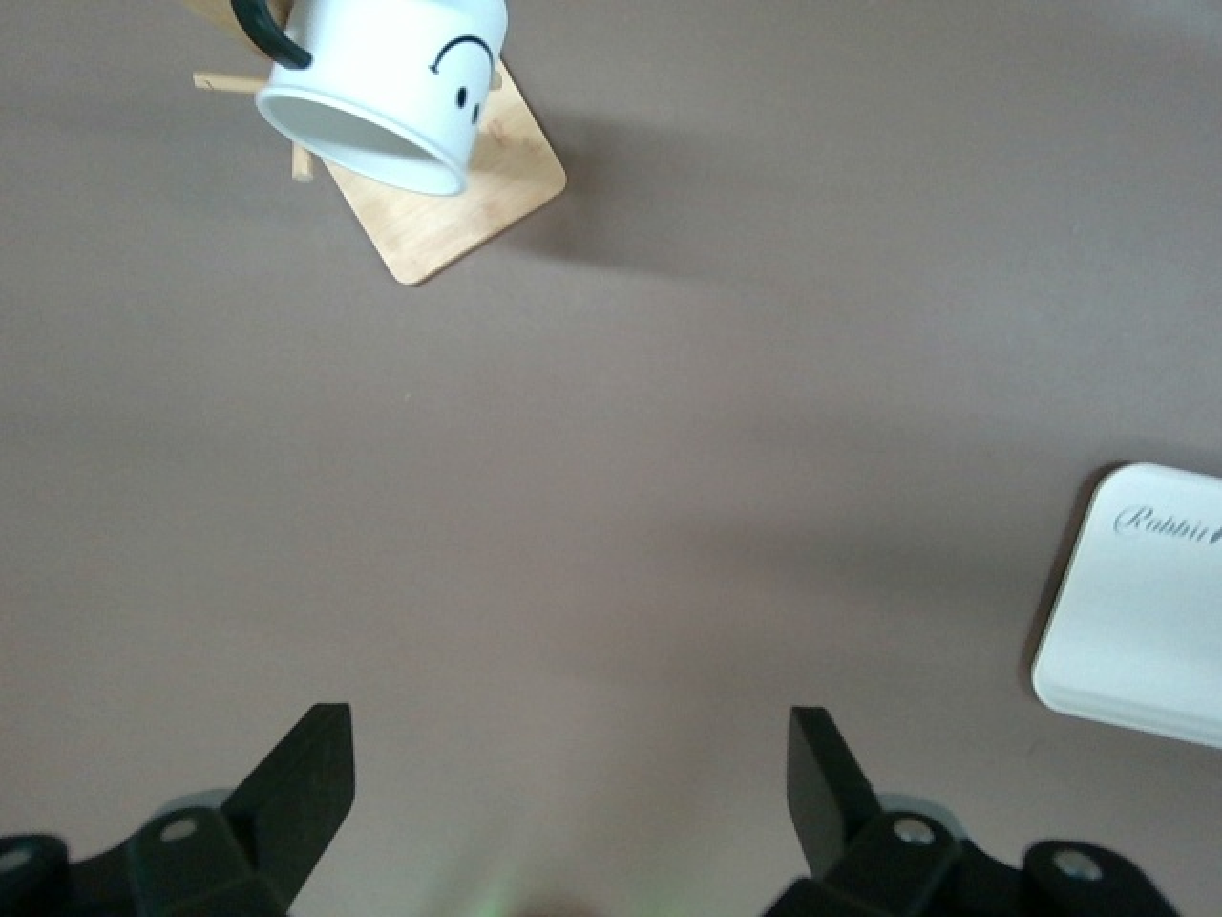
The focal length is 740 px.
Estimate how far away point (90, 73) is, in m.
0.588
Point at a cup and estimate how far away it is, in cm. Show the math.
Position in the image: (379, 85)
Edge pixels: (256, 97), (485, 97)
Span in the image = 485 − 256 = 229 px
Actual span ≈ 9.4 cm
Distance from the camera = focal length × actual span / span in the image = 740 × 9.4 / 229 = 30.4 cm
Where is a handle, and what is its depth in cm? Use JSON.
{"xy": [291, 58], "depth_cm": 28.7}
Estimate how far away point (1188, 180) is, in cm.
55.4
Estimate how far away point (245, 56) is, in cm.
57.8
